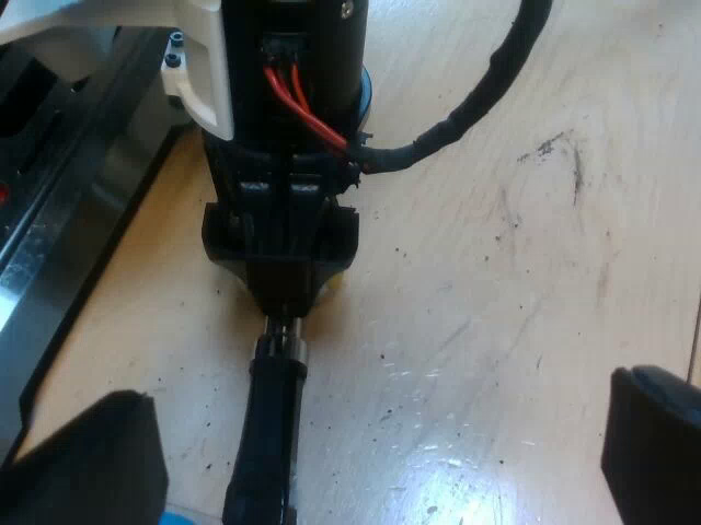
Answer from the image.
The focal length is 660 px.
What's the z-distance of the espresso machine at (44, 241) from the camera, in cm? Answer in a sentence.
From the lens, the espresso machine at (44, 241) is about 28.6 centimeters away.

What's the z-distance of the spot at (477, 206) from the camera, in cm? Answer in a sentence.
From the lens, the spot at (477, 206) is about 34.8 centimeters away.

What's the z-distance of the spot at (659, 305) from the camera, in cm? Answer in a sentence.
From the lens, the spot at (659, 305) is about 32.1 centimeters away.

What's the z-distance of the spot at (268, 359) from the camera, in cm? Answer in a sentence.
From the lens, the spot at (268, 359) is about 29.3 centimeters away.

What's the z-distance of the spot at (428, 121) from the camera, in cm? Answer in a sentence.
From the lens, the spot at (428, 121) is about 37.3 centimeters away.

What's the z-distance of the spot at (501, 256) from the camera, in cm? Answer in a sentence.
From the lens, the spot at (501, 256) is about 33.5 centimeters away.

